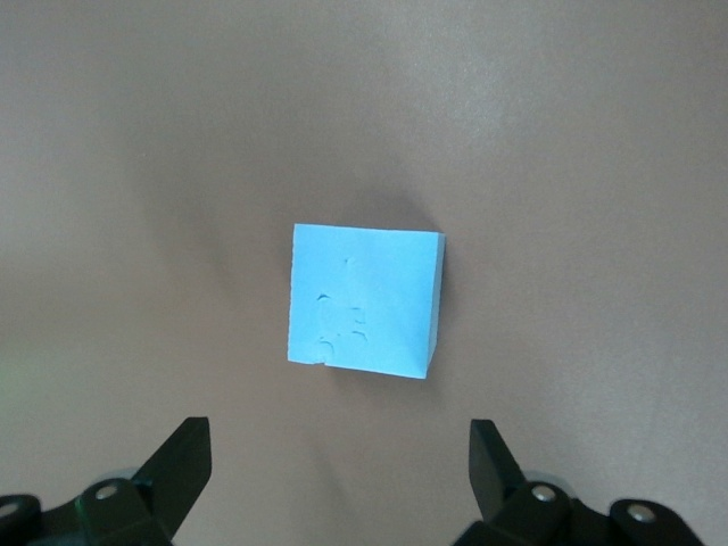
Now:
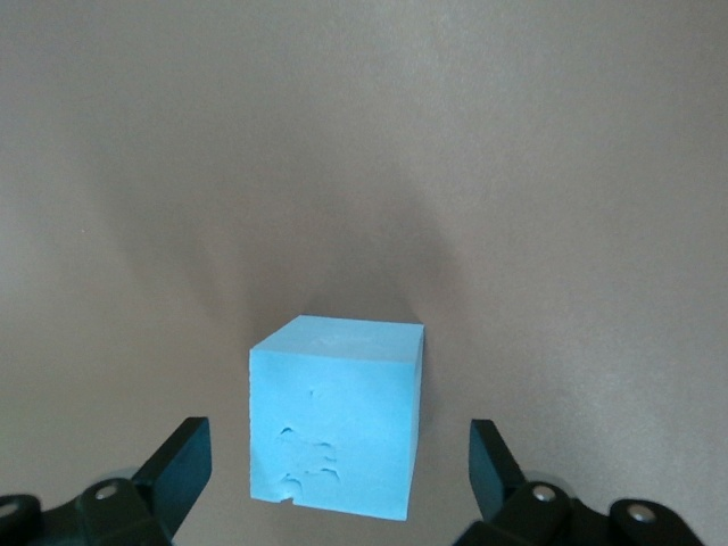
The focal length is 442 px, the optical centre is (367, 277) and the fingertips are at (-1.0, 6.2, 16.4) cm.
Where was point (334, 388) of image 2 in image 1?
[367, 257]
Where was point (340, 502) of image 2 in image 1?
[367, 361]
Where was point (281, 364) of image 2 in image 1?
[320, 236]
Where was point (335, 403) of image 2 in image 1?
[367, 270]
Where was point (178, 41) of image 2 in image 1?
out of view
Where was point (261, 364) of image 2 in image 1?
[303, 237]
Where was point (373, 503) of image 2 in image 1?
[397, 362]
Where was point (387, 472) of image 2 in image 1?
[410, 334]
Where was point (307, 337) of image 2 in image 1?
[342, 226]
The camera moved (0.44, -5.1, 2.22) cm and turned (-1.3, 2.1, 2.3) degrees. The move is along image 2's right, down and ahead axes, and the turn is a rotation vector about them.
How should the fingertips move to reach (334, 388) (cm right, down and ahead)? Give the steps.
Match in image 1: (367, 257)
Lens distortion: small
Corrected for the turn = (367, 257) rotated by (1.3, -2.1, -2.3) degrees = (350, 247)
Shift in y = 247 - 388 = -141 px
Pixels from centre = 247 - 277 = -30 px
Depth = (focal length × move down - pixels from centre × move ahead) / shift = (442 × (-5.1) - (-30) × 2.22) / (-141) = (-2254.2 - (-66.6)) / (-141) = -2187.6 / (-141) = 15.5 cm
Right of the camera = (x - centre x) × depth / focal length = (334 - 367) × 15.5 / 442 = -1.2 cm
Down from the camera = (y - centre y) × depth / focal length = (388 - 277) × 15.5 / 442 = 3.9 cm
From the fingertips = (right, down, depth) - fingertips = (-1.2, 3.9, 15.5) - (-1.0, 6.2, 16.4) = (-0.2, -2.3, -0.9) cm
Is that point where the fingertips would close? no
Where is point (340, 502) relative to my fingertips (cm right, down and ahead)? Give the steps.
Match in image 1: (367, 361)
Lens distortion: small
Corrected for the turn = (367, 361) rotated by (1.3, -2.1, -2.3) degrees = (354, 351)
Shift in y = 351 - 502 = -151 px
Pixels from centre = 351 - 277 = 74 px
Depth = (focal length × move down - pixels from centre × move ahead) / shift = (442 × (-5.1) - 74 × 2.22) / (-151) = (-2254.2 - 164.28) / (-151) = -2418.48 / (-151) = 16.0 cm
Right of the camera = (x - centre x) × depth / focal length = (340 - 367) × 16.0 / 442 = -1.0 cm
Down from the camera = (y - centre y) × depth / focal length = (502 - 277) × 16.0 / 442 = 8.1 cm
From the fingertips = (right, down, depth) - fingertips = (-1.0, 8.1, 16.0) - (-1.0, 6.2, 16.4) = (0.0, 1.9, -0.4) cm
Is that point where the fingertips would close? no
